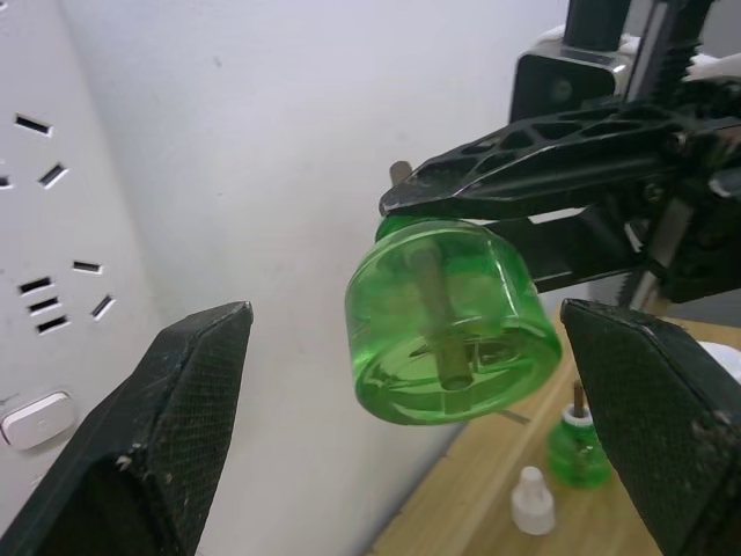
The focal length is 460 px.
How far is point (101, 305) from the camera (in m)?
0.138
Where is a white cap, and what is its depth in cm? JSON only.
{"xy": [534, 505], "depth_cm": 29.2}
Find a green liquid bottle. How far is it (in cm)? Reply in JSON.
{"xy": [446, 324], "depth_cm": 9.5}
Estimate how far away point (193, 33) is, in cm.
17.9
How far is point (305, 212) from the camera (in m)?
0.238
